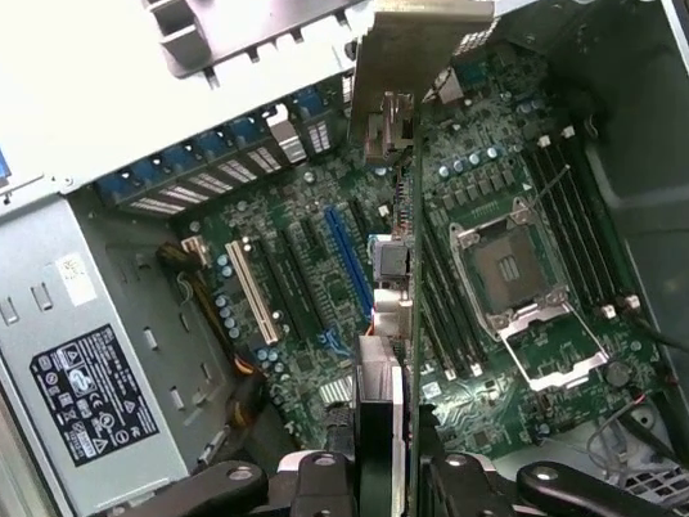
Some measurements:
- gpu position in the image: (411, 332)
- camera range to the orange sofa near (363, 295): Can't see any orange sofa
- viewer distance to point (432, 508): 10.4 centimetres
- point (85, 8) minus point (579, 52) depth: 7.9 centimetres
